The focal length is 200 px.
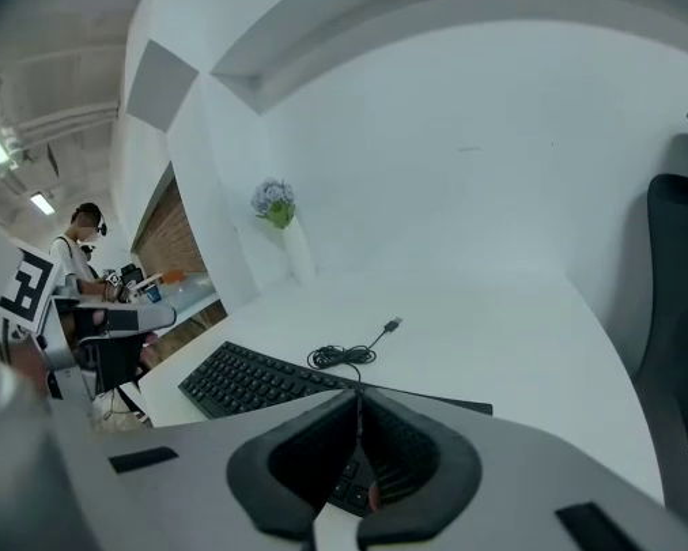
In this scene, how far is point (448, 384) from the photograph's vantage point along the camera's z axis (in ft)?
0.657

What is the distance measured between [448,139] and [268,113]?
547 mm

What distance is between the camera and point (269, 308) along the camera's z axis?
510mm

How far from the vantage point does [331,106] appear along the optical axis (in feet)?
1.474

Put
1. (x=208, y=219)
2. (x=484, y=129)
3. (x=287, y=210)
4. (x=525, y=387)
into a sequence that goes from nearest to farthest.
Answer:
(x=525, y=387)
(x=484, y=129)
(x=287, y=210)
(x=208, y=219)

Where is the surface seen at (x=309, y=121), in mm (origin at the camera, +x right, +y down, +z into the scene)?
(-102, -423, 497)

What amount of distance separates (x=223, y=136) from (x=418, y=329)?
0.701 meters

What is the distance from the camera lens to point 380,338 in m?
0.306

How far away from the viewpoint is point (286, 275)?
701mm

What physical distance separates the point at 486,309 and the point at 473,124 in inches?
14.35

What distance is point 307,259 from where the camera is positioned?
606 millimetres

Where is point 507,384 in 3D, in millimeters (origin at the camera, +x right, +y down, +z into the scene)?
(184, 123, 172)

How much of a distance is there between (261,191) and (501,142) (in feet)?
1.856

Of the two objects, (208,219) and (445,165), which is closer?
(445,165)

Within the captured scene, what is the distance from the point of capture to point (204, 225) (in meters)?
0.668

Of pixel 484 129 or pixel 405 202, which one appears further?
pixel 405 202

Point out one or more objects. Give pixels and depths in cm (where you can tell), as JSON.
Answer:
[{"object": "cable", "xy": [337, 354]}, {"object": "keyboard", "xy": [248, 377], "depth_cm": 27.2}]

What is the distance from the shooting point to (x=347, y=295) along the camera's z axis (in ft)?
1.542
